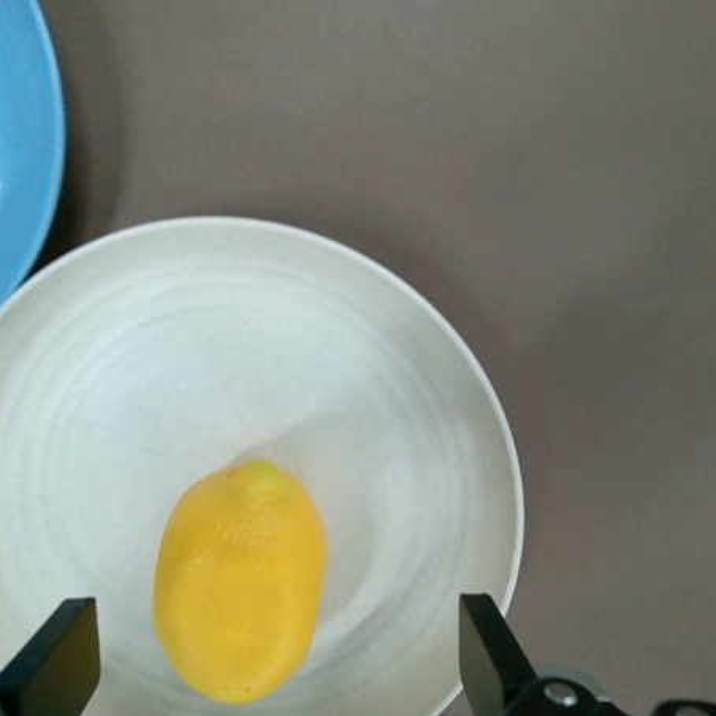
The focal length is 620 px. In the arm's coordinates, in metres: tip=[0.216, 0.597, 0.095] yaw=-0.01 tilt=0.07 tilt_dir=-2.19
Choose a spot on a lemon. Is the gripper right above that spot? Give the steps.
Lemon: at (239, 577)
Spot straight below the gripper: (288, 551)
Error right in the picture ≈ -0.015 m
Error up in the picture ≈ -0.004 m
Picture right, in the arm's axes = (cos(yaw), sin(yaw)) = (cos(-0.01), sin(-0.01)) = (1.000, -0.010)
Picture up, in the arm's axes = (-sin(yaw), cos(yaw)) = (0.010, 1.000)
Move = error right × picture right + error up × picture up = -0.015 × (1.000, -0.010) + (-0.004) × (0.010, 1.000) = (-0.015, -0.004) m
New position = tip + move = (0.216, 0.597) + (-0.015, -0.004) = (0.201, 0.593) m
Length of the move = √((-0.015)² + (-0.004)²) = 0.016 m
Lined up (within 0.02 m)? 0.016 < 0.02, so yes
